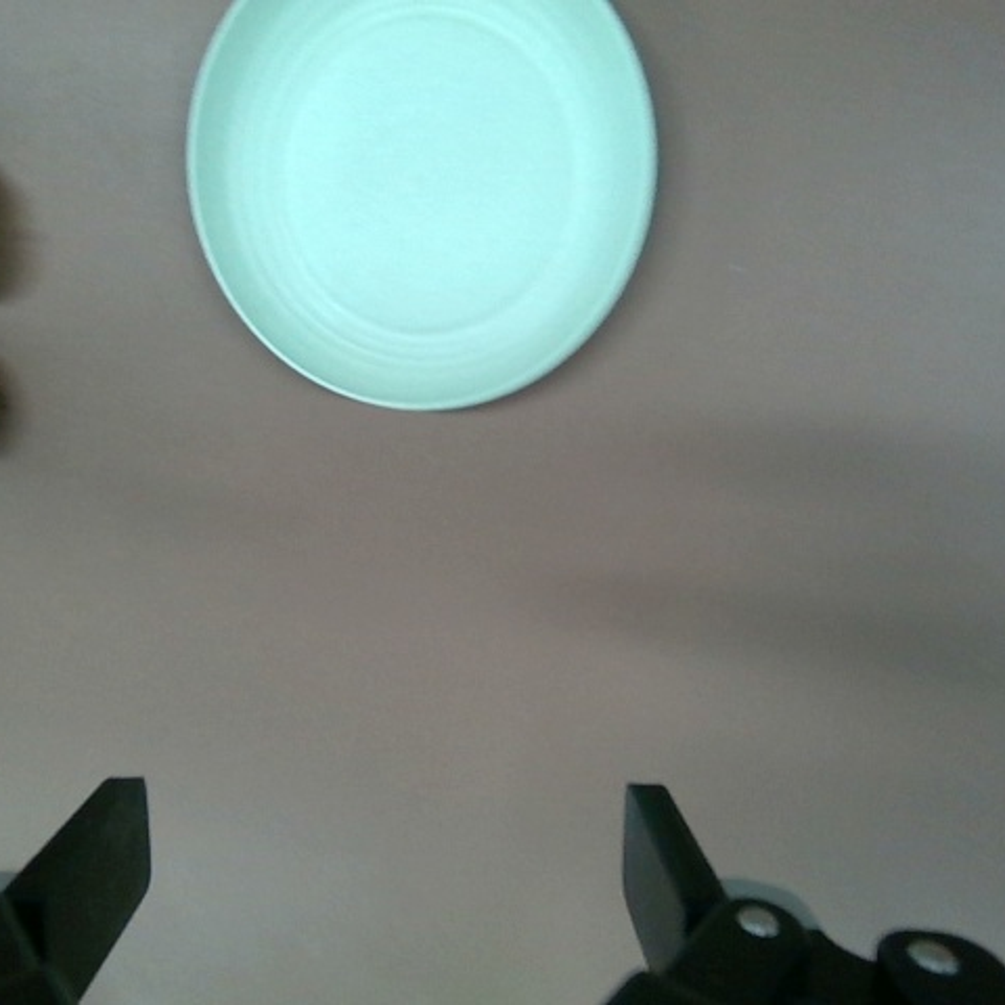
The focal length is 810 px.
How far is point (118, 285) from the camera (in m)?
0.453
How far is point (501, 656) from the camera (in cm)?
48.3
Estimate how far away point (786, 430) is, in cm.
42.0
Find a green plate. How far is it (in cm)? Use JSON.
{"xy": [421, 176], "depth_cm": 40.8}
